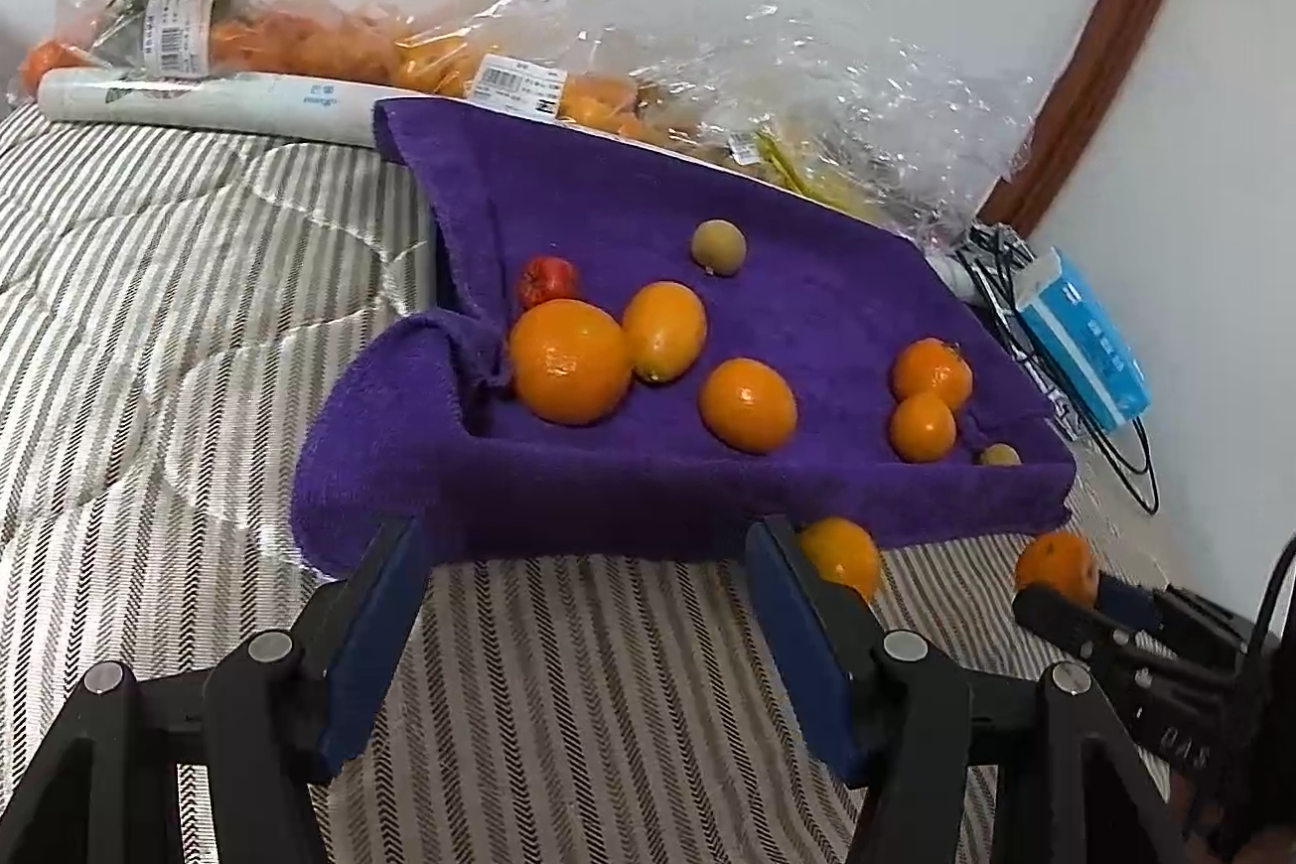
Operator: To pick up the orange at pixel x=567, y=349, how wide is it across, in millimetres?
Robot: That'd be about 38mm.
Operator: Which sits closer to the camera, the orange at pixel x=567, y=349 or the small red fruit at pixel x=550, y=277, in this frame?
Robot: The orange, I think.
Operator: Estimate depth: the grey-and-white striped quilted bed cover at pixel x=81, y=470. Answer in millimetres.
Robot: 129mm or so.
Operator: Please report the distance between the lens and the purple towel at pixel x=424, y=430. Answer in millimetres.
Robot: It's 141mm away.
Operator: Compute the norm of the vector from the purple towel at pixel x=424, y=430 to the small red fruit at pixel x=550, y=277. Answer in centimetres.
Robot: approx 9.8cm
